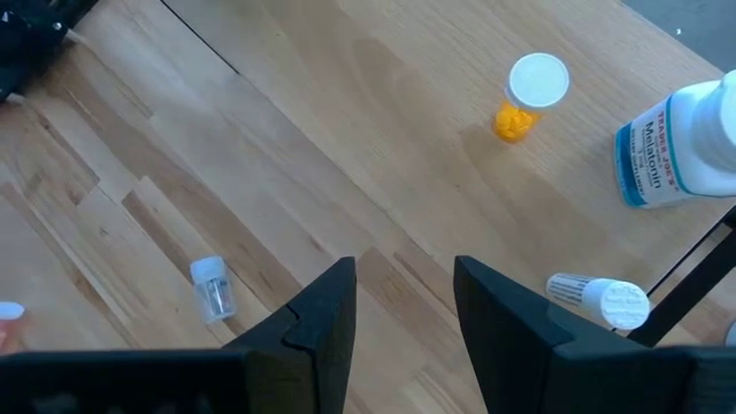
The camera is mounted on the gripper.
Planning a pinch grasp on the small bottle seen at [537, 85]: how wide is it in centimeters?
2.3 centimetres.
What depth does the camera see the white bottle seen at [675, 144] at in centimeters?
16.1 centimetres.
